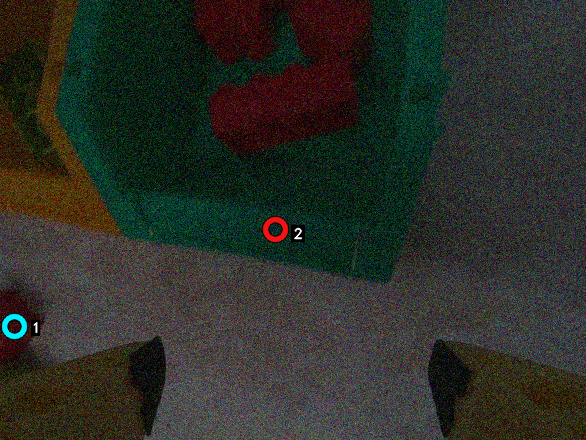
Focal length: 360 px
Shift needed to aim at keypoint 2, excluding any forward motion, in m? Left 0.007 m, up 0.009 m.
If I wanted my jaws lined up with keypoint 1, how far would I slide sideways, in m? Left 0.153 m.
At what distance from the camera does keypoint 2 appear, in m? Approximately 0.140 m.
